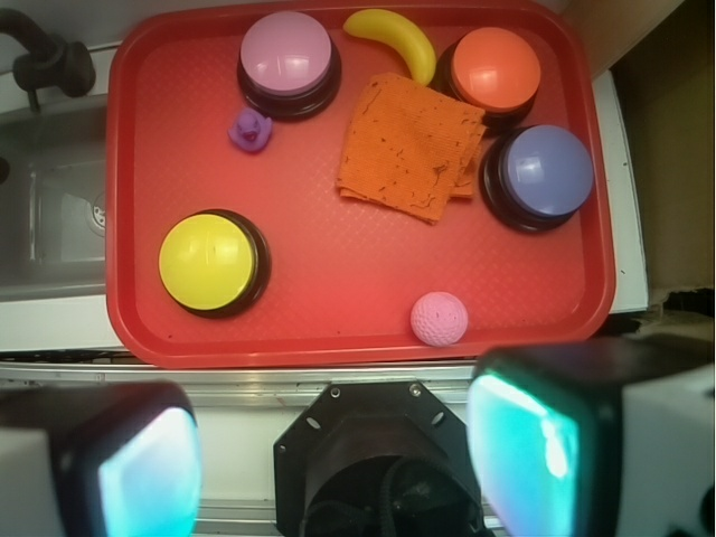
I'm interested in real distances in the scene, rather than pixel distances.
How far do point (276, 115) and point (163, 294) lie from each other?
173 millimetres

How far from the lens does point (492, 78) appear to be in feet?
0.908

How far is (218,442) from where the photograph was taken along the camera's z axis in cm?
28.4

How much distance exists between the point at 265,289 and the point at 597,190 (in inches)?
11.19

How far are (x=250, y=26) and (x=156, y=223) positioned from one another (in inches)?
7.38

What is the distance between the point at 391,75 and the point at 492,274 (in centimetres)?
18.0

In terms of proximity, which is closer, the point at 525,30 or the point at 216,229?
the point at 216,229

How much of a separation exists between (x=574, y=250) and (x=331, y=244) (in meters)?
0.204

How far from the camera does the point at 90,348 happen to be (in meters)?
0.291

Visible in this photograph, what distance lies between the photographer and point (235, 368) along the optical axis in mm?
285

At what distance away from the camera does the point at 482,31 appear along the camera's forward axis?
281 mm

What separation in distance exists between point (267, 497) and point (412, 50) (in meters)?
0.376

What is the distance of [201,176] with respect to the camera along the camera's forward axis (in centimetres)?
30.2

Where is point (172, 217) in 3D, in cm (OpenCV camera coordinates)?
(-13.7, -4.6, 29.9)

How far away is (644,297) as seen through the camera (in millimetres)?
308

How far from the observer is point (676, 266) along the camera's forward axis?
0.289m

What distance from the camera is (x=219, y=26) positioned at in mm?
305

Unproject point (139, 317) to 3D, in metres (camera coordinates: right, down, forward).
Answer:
(-0.163, 0.035, 0.294)

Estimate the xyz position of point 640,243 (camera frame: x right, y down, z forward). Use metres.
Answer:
(0.268, -0.027, 0.311)
